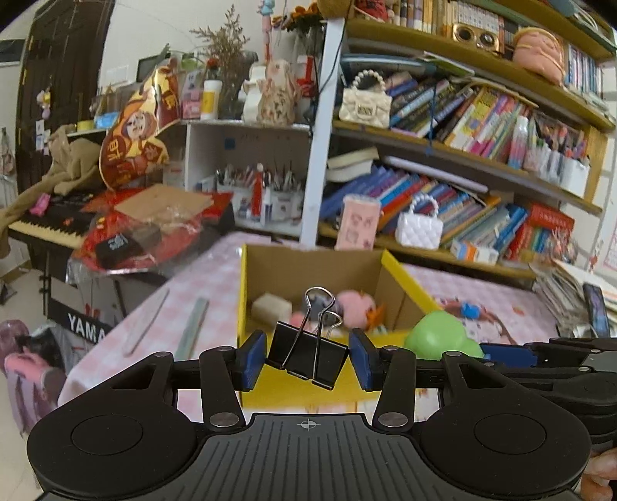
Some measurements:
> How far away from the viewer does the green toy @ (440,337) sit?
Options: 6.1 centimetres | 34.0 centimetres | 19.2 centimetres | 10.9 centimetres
19.2 centimetres
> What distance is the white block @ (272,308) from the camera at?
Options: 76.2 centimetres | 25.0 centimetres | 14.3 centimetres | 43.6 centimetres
43.6 centimetres
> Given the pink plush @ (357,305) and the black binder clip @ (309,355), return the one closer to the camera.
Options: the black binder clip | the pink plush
the black binder clip
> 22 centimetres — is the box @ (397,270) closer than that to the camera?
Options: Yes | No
No
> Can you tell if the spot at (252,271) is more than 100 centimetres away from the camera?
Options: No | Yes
No
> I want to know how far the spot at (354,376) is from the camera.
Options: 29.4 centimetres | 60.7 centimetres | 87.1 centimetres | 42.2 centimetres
29.4 centimetres
